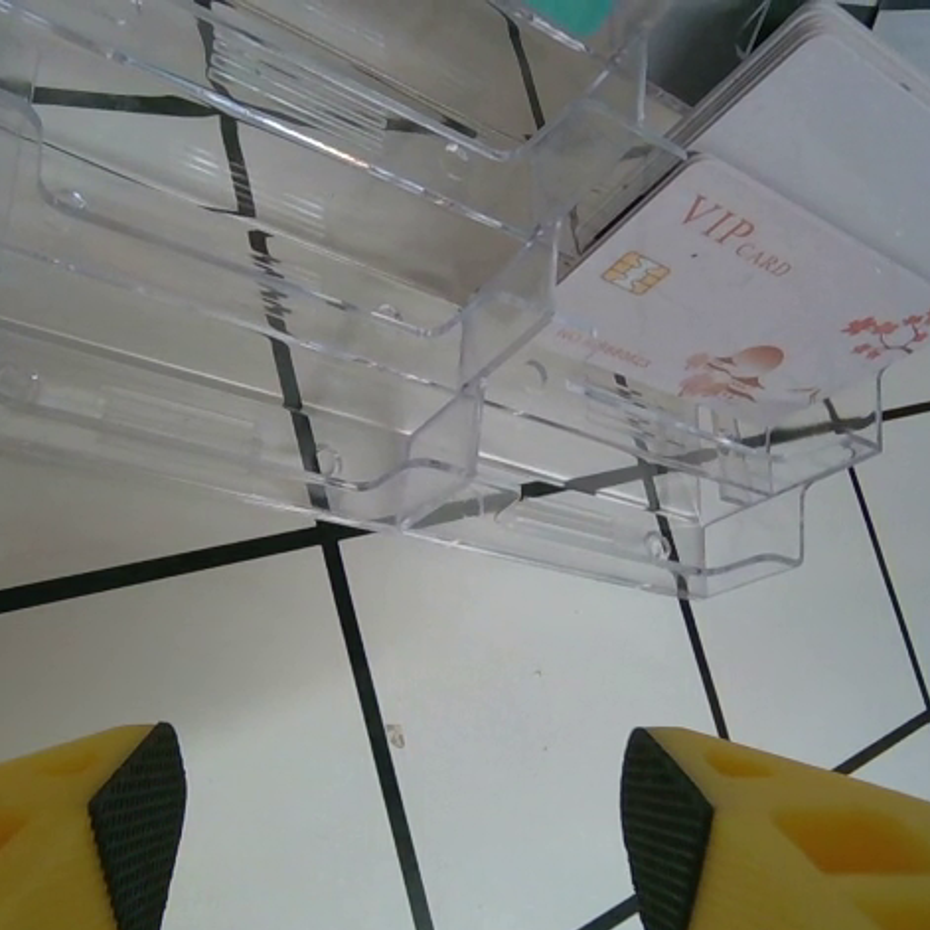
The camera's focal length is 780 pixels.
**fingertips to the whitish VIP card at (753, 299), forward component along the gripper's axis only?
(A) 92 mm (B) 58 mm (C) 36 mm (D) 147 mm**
A

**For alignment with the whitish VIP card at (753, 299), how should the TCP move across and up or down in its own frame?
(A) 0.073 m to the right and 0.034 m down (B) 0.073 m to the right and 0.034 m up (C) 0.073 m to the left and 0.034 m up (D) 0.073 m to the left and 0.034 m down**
B

